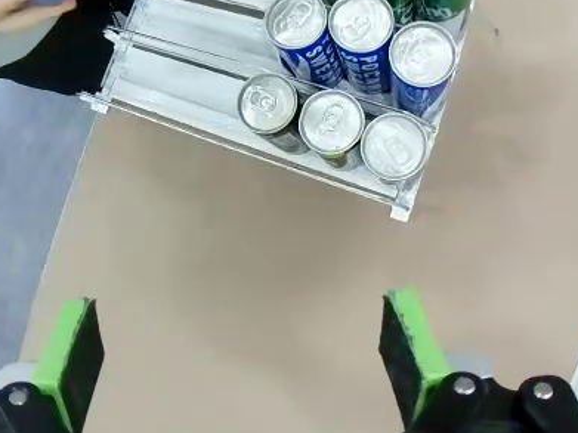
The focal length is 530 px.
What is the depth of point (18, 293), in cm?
162.8
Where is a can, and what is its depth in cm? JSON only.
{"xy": [362, 16], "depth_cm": 40.0}
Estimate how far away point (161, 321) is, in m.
0.56
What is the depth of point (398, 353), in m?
0.12
